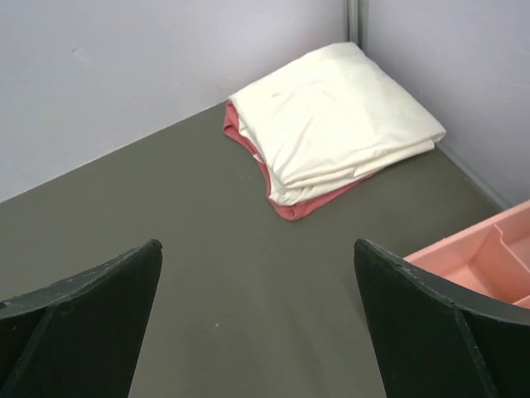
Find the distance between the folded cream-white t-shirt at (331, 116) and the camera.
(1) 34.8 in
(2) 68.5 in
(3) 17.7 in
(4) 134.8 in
3
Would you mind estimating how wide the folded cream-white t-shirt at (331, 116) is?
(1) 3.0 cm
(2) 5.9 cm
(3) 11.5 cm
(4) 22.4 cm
4
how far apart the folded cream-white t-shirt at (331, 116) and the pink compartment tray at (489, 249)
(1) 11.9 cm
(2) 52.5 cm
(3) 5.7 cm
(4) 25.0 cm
4
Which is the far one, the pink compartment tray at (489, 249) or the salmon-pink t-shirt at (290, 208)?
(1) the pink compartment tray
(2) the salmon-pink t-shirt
2
